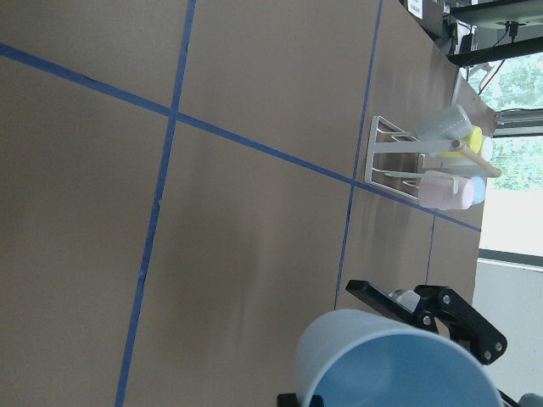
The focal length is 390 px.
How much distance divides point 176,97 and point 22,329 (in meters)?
0.285

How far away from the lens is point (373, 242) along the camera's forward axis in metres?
0.806

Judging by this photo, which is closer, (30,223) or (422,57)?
(30,223)

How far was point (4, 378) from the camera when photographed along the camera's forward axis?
352mm

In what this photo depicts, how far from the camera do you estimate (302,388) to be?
0.675ft

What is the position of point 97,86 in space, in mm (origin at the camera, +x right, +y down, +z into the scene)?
(-175, -120, 394)

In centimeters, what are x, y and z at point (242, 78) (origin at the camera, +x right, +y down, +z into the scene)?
(-4.0, -17.1, 52.9)

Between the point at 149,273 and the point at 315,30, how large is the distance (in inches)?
17.77

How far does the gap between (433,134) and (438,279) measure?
1.683ft

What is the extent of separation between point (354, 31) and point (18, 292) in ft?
2.126

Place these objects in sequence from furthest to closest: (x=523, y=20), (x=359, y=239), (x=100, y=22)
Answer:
(x=523, y=20) → (x=359, y=239) → (x=100, y=22)

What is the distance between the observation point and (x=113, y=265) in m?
0.417

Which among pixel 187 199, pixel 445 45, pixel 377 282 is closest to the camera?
pixel 187 199

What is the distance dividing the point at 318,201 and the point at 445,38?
787mm

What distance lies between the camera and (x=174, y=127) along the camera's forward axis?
0.459 m

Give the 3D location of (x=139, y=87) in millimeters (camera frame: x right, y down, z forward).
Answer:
(-143, -127, 425)

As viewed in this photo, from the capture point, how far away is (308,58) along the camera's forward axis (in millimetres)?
623

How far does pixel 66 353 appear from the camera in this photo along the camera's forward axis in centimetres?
38.9

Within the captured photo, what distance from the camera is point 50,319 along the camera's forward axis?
1.235 ft

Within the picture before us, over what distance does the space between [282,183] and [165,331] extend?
26.7 centimetres

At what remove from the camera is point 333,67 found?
672mm

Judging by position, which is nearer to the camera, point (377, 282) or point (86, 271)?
point (86, 271)
